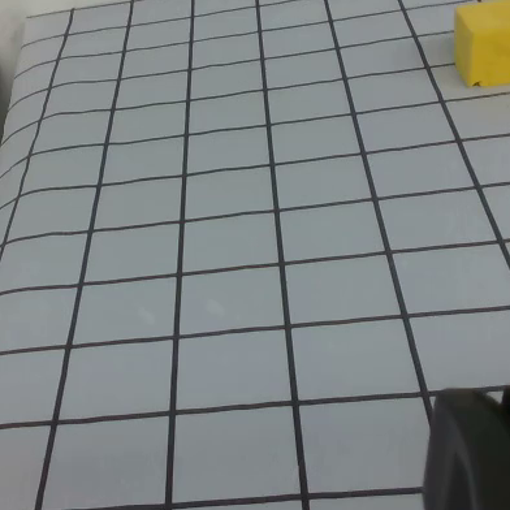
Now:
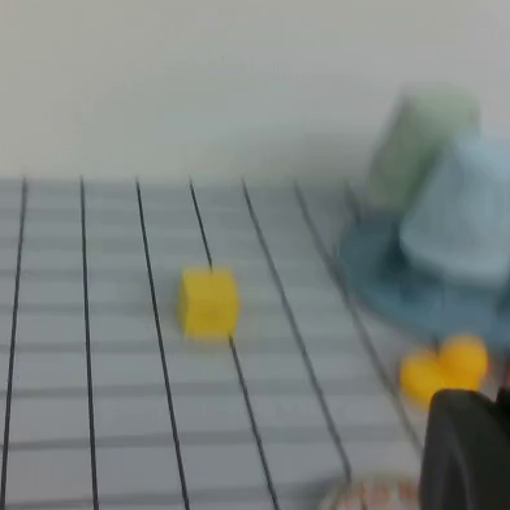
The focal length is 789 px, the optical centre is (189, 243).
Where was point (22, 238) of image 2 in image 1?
[261, 30]
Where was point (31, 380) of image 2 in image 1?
[295, 152]
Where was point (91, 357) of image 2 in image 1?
[359, 123]
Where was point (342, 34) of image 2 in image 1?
out of view
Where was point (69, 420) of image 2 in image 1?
[345, 183]
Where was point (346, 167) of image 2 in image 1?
out of view
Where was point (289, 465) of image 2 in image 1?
out of view
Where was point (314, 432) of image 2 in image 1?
out of view
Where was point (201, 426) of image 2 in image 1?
[508, 170]
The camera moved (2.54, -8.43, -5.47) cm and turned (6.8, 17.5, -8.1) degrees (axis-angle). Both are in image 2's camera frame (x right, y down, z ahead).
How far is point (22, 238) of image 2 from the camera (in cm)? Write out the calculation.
In image 1: (261, 30)
Lens distortion: small
Corrected for the turn = (261, 30) rotated by (-6.8, -17.5, 8.1) degrees = (42, 121)
Parallax in y = 121 - 238 = -117 px
Pixels from centre = 121 - 243 = -122 px
Depth = (focal length · move down - pixels from centre · move ahead) / parallax = (789 · (-8.43) - (-122) · (-5.47)) / (-117) = (-6651.27 - 667.34) / (-117) = -7318.61 / (-117) = 62.6 cm
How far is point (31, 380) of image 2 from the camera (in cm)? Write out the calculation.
In image 1: (295, 152)
Lens distortion: small
Corrected for the turn = (295, 152) rotated by (-6.8, -17.5, 8.1) degrees = (58, 245)
Parallax in y = 245 - 380 = -135 px
Pixels from centre = 245 - 243 = 2 px
Depth = (focal length · move down - pixels from centre · move ahead) / parallax = (789 · (-8.43) - 2 · (-5.47)) / (-135) = (-6651.27 - (-10.94)) / (-135) = -6640.33 / (-135) = 49.2 cm
